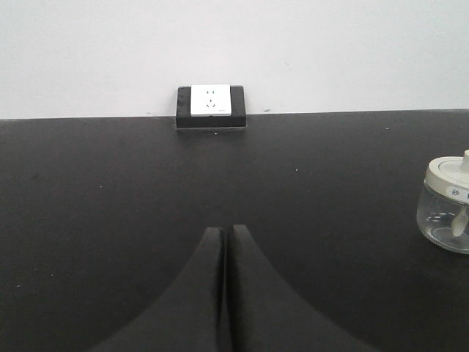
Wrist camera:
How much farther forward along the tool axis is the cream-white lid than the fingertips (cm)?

21.5 centimeters.

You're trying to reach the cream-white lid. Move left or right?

Right.

